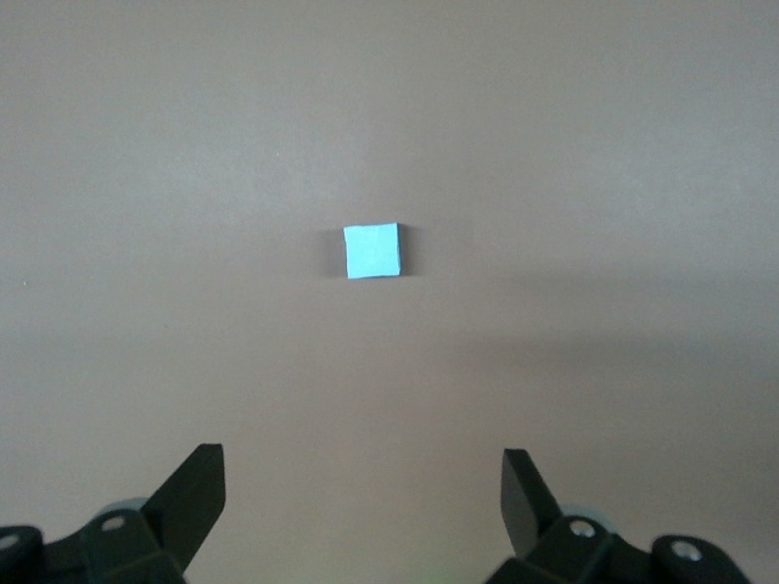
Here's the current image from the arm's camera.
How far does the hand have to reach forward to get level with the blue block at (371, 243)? Approximately 389 mm.
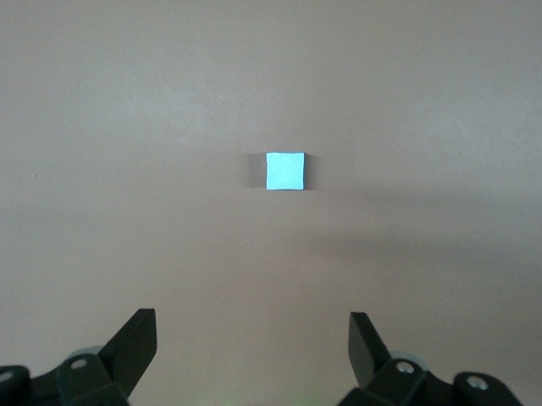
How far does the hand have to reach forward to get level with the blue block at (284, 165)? Approximately 377 mm.
